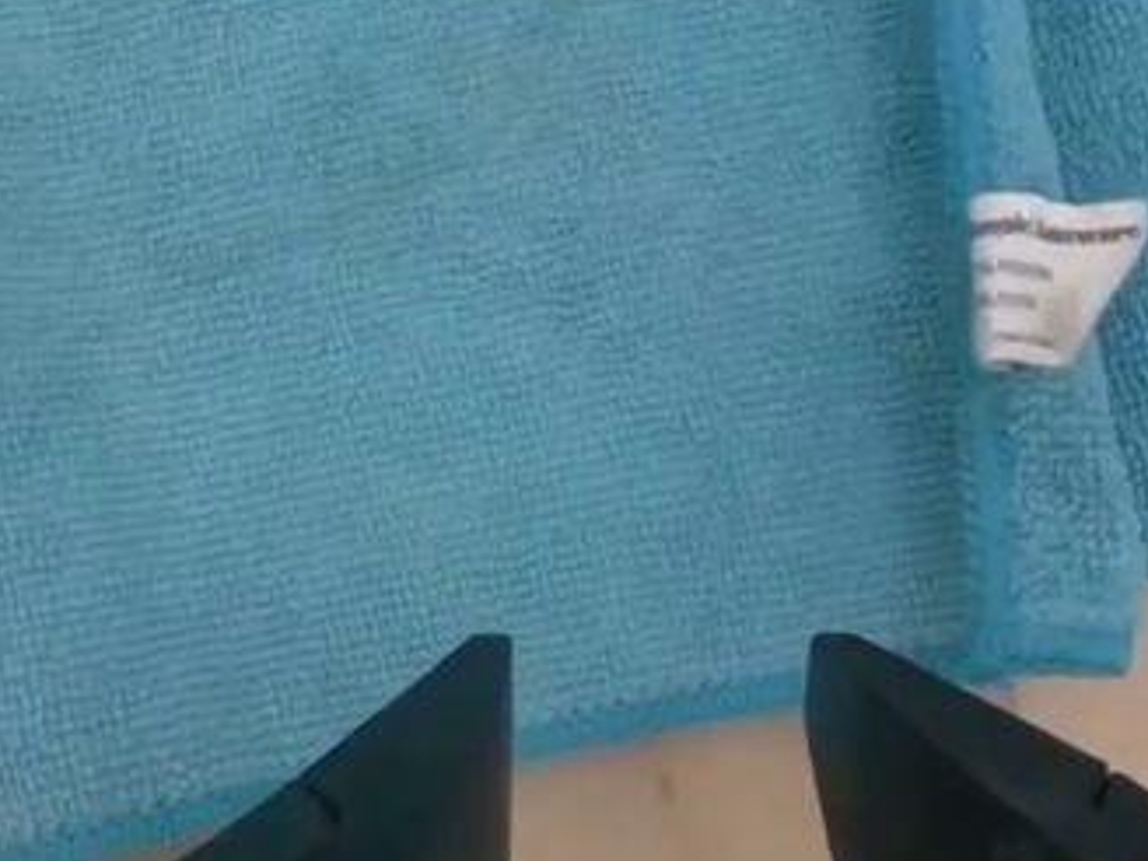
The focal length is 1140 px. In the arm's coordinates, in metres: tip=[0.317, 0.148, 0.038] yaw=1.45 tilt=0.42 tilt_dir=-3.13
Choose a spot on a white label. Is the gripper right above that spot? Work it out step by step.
White label: at (1058, 281)
Spot straight below the gripper: (650, 629)
Gap right in the picture ≈ 0.055 m
Gap up in the picture ≈ 0.048 m
Picture right, in the arm's axes = (cos(yaw), sin(yaw)) = (cos(1.45), sin(1.45)) = (0.121, 0.993)
Picture up, in the arm's axes = (-sin(yaw), cos(yaw)) = (-0.993, 0.121)
Move = gap right * picture right + gap up * picture up = 0.055 * (0.121, 0.993) + 0.048 * (-0.993, 0.121) = (-0.041, 0.060) m
Target = tip + move = (0.317, 0.148) + (-0.041, 0.060) = (0.276, 0.208) m
Length of the move = sqrt((-0.041)^2 + 0.060^2) = 0.073 m
Lined up (within 0.02 m)? 0.073 >= 0.02, so no
